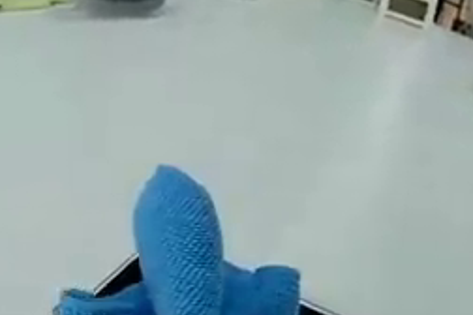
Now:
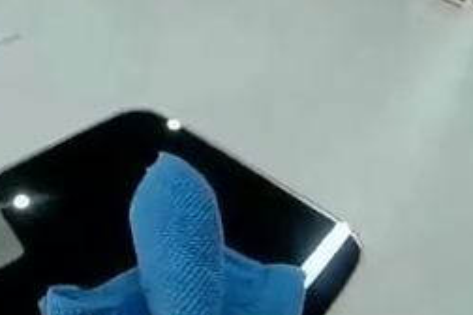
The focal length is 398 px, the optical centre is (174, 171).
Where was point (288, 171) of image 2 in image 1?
[359, 295]
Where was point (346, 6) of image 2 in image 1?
[324, 46]
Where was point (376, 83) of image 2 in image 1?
[395, 142]
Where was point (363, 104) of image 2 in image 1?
[395, 174]
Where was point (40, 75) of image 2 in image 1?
[7, 183]
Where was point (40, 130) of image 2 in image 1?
[26, 280]
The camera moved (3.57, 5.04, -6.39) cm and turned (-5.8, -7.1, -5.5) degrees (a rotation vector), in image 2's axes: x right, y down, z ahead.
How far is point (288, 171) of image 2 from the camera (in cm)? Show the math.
Match in image 1: (359, 295)
Lens distortion: too large to triangulate
Estimated depth ~ 22.3 cm
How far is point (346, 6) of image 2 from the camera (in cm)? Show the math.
Match in image 1: (324, 46)
Lens distortion: too large to triangulate
Estimated depth ~ 56.2 cm
